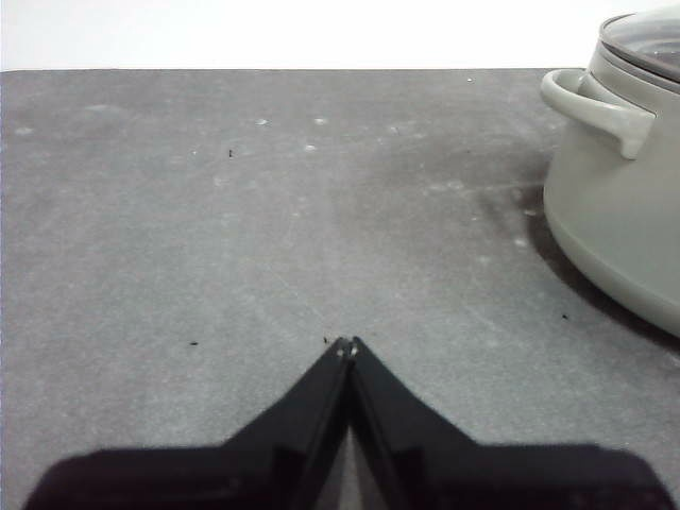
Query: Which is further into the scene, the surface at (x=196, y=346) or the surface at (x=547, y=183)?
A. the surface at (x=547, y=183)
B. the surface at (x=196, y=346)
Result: A.
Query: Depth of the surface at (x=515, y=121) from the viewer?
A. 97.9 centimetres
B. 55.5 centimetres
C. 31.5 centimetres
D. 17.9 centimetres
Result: B.
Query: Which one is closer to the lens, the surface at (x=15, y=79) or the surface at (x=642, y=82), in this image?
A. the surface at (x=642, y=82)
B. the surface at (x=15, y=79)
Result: A.
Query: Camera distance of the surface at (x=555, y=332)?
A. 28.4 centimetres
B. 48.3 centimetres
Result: A.
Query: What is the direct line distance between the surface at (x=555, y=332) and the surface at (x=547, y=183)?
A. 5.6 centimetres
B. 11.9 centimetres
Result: B.
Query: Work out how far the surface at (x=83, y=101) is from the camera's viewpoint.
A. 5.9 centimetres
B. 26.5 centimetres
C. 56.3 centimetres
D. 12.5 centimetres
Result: C.
